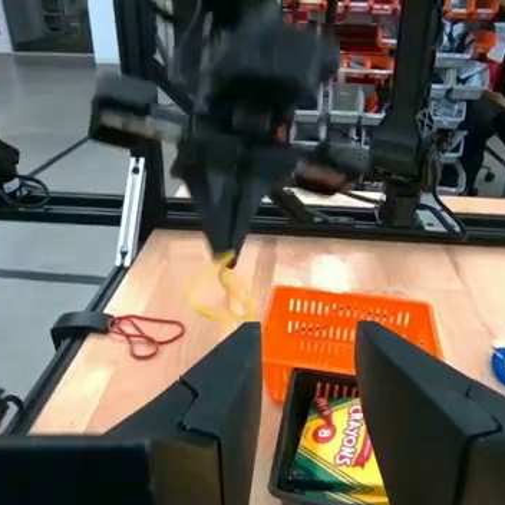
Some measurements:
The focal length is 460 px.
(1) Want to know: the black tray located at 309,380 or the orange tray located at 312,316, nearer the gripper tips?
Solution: The black tray.
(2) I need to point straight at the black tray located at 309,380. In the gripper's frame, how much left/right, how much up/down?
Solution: Right: 1.0 inches, down: 6.4 inches.
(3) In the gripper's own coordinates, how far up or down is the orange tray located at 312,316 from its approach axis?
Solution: Down: 6.4 inches.
